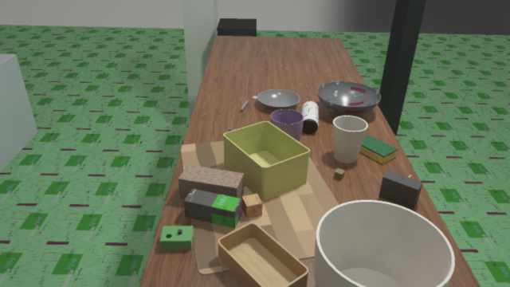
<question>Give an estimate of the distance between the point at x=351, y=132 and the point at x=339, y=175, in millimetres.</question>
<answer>115</answer>
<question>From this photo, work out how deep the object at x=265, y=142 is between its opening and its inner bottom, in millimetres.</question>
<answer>92</answer>
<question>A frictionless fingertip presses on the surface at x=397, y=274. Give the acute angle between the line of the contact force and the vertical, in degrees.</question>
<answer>71</answer>
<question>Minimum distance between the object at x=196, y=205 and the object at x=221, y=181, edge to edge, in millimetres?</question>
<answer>11</answer>
